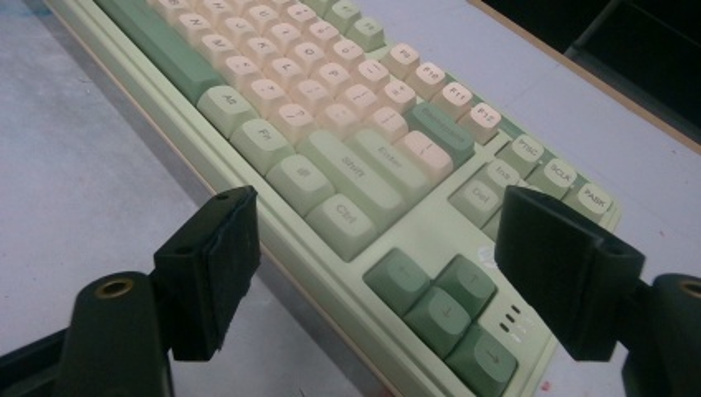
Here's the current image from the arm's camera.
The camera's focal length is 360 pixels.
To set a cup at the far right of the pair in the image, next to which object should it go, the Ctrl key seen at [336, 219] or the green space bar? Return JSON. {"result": "the Ctrl key"}
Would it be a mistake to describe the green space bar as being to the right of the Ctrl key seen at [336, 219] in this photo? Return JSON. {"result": "yes"}
